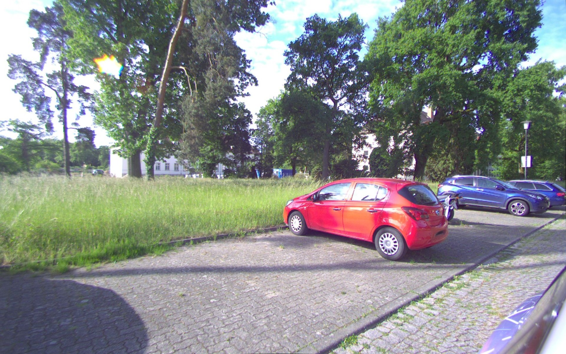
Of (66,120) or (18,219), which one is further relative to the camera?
(66,120)

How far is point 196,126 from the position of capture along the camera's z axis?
21634mm

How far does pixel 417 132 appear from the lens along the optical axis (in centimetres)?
3241

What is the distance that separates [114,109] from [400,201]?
88.2ft

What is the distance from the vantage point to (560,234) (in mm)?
8136

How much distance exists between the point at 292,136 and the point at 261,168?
834 inches

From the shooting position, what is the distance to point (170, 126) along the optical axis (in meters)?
25.3

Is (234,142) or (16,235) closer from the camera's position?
(16,235)

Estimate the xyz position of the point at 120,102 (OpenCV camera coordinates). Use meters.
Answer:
(-13.26, -5.69, 24.38)

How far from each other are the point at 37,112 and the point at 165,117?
22234 mm

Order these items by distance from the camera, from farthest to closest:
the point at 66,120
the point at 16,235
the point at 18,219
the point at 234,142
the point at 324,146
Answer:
the point at 234,142 > the point at 66,120 > the point at 324,146 > the point at 18,219 > the point at 16,235

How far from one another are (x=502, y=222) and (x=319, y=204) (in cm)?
729

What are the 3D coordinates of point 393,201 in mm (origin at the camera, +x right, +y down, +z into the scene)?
(2169, 516, 5576)

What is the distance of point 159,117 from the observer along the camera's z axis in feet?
85.7

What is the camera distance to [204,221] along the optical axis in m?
7.22

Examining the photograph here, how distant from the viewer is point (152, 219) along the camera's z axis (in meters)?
6.58

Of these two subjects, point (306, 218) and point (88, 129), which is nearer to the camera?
point (306, 218)

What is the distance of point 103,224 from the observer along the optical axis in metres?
5.88

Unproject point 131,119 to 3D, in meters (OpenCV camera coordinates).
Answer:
(-13.13, -4.61, 25.94)

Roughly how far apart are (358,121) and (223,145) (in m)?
30.4

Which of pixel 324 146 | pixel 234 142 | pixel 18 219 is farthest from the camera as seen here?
pixel 234 142

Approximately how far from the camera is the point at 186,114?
21.1m

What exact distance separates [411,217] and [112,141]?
26.3m
